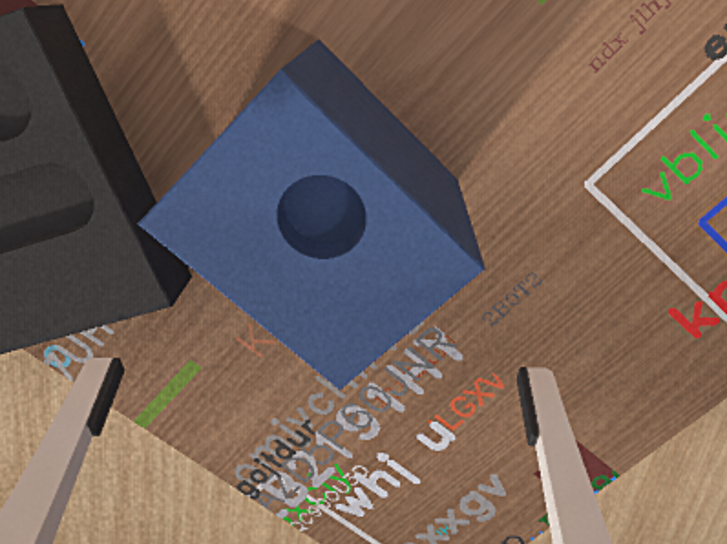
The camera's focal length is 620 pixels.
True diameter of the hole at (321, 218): 0.02 m
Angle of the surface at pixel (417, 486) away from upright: 90 degrees
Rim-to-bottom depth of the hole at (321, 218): 0.01 m
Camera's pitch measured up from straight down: 26 degrees
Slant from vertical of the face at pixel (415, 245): 90 degrees
